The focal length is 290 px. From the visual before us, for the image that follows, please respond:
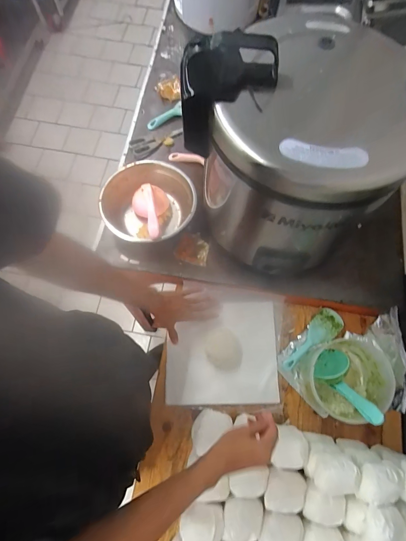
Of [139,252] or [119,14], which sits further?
[119,14]

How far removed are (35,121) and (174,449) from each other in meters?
1.956

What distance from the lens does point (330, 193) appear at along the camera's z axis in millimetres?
445

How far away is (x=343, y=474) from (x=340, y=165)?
21.17 inches

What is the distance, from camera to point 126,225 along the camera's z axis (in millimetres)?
818

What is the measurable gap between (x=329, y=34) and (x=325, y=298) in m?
0.514

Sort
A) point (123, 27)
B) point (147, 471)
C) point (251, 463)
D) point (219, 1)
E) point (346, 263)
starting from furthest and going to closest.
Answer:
point (123, 27), point (219, 1), point (346, 263), point (147, 471), point (251, 463)

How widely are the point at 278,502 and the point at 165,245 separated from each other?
24.19 inches

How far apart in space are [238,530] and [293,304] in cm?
49.6

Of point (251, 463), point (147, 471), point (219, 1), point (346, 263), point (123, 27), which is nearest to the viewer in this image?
point (251, 463)

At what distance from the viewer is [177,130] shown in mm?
902

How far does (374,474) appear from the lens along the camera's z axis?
51.8 cm

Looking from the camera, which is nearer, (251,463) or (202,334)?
(251,463)

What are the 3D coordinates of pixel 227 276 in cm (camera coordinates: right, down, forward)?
(6.4, 2.0, 75.1)

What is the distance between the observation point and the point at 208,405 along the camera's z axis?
2.179ft

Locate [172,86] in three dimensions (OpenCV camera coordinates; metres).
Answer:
(-0.090, -0.554, 0.955)

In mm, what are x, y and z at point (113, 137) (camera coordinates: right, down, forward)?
(-550, -800, 1905)

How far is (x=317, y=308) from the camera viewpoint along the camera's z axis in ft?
2.440

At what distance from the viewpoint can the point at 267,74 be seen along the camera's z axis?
0.494m

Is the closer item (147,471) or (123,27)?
(147,471)

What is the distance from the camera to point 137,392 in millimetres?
564

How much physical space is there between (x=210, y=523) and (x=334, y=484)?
0.244 meters

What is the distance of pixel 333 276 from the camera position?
2.395ft
